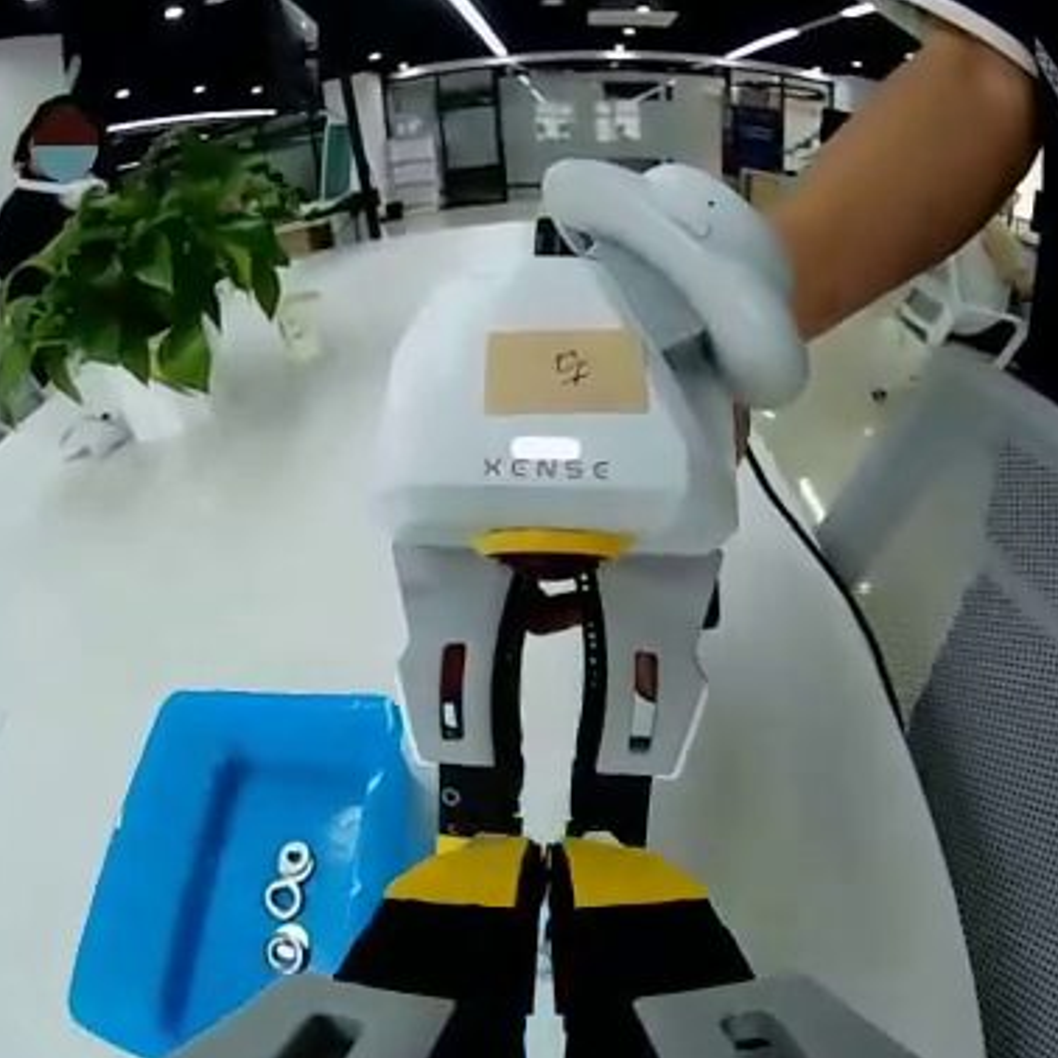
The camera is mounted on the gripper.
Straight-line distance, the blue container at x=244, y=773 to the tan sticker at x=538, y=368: 26 cm.
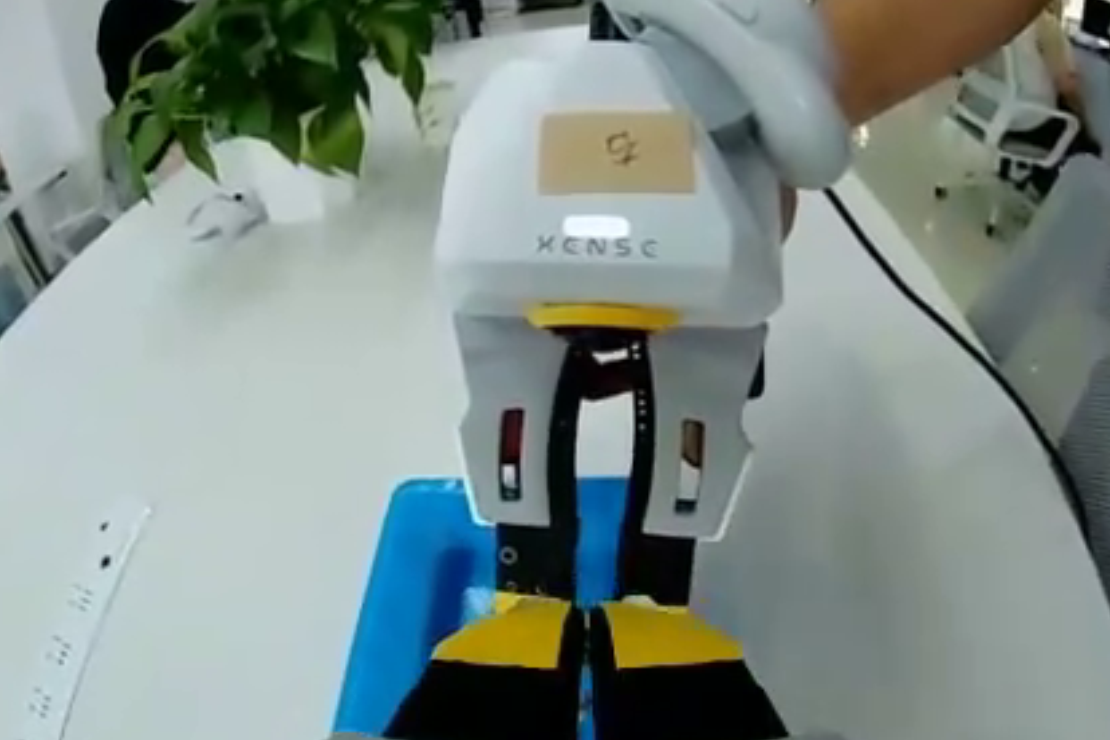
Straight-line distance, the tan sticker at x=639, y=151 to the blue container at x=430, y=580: 22 cm.
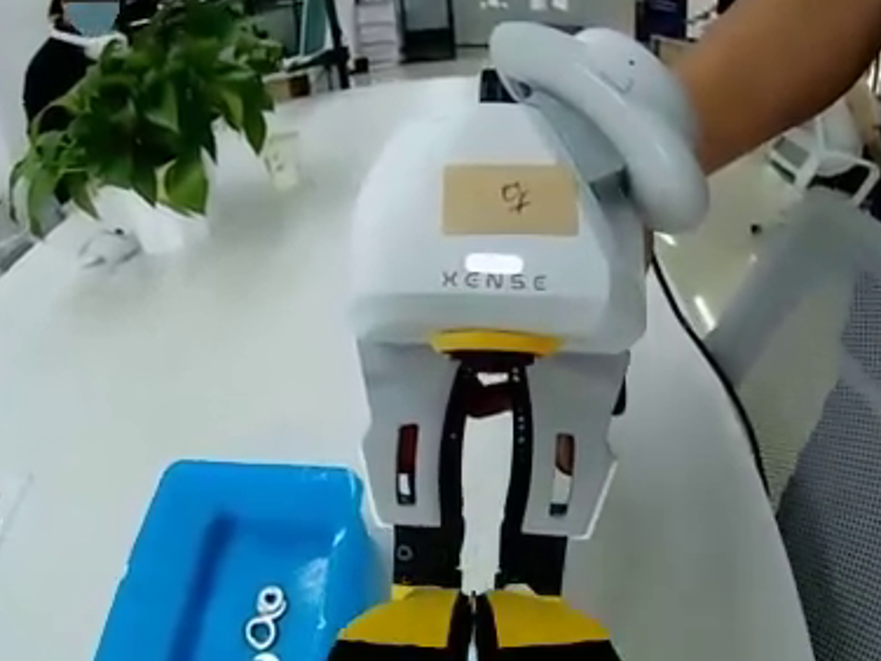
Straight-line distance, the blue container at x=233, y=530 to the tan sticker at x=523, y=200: 27 cm.
